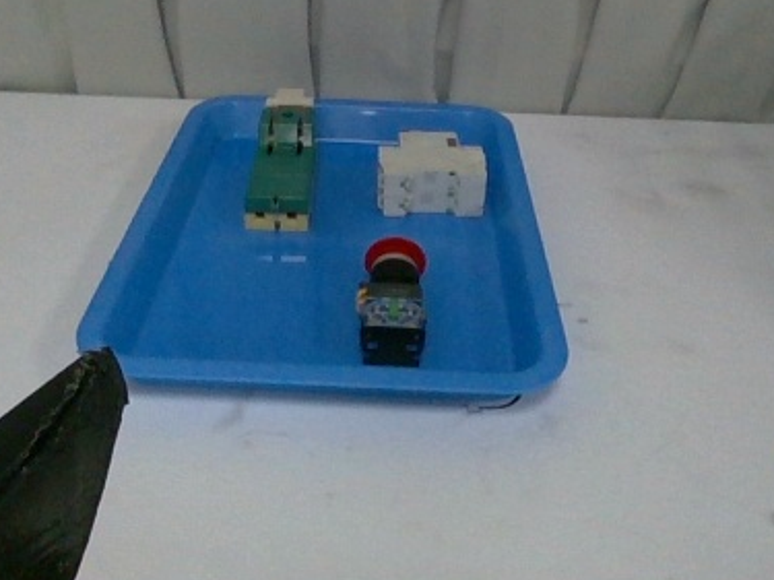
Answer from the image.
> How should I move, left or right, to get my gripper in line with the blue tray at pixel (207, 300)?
left
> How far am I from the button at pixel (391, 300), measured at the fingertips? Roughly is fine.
about 14 in
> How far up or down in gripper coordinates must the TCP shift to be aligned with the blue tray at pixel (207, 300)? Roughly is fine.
down by 10 in
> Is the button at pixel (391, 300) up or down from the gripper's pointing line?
down
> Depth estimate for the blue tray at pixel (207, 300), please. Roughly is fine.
about 20 in
